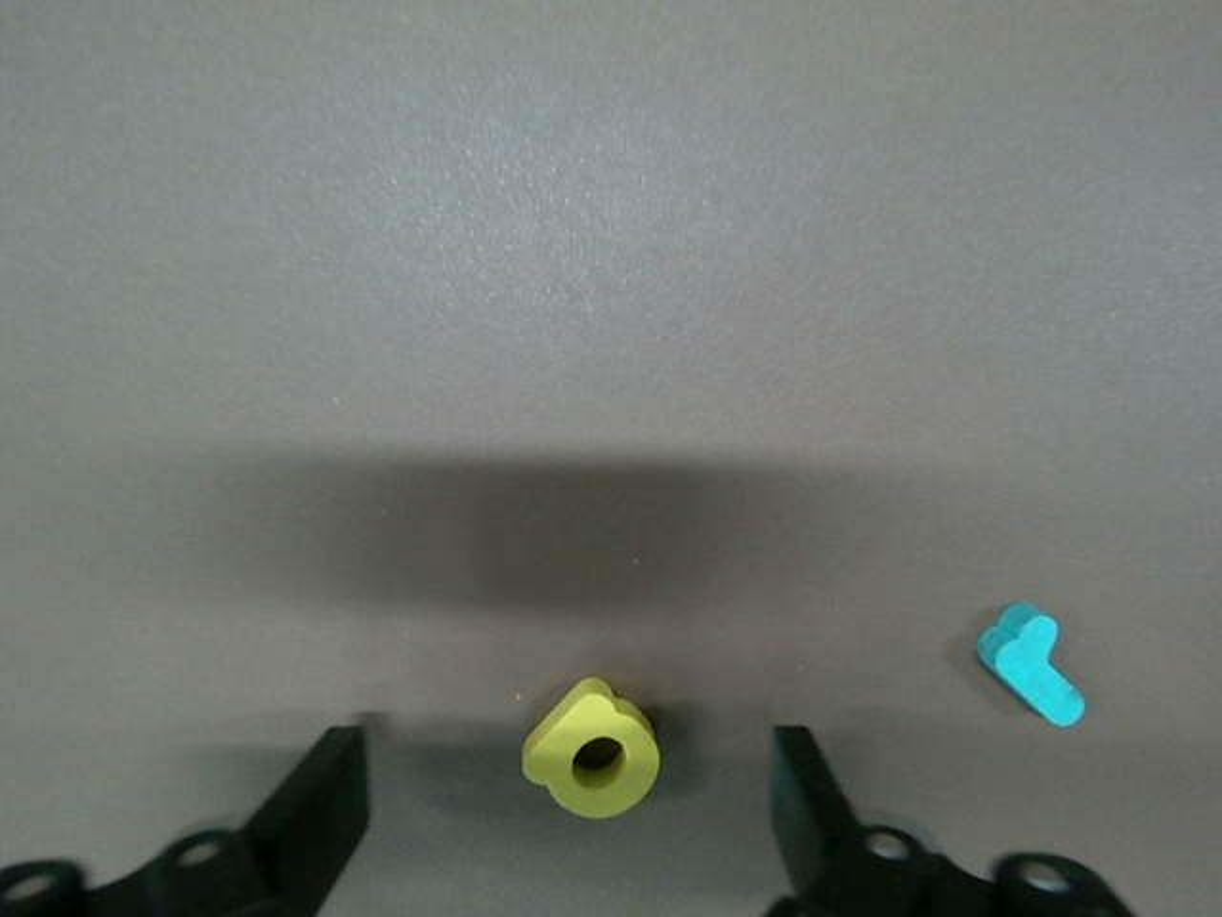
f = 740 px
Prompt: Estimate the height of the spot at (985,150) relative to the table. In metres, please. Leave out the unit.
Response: 0.000

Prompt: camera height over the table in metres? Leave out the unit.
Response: 0.150

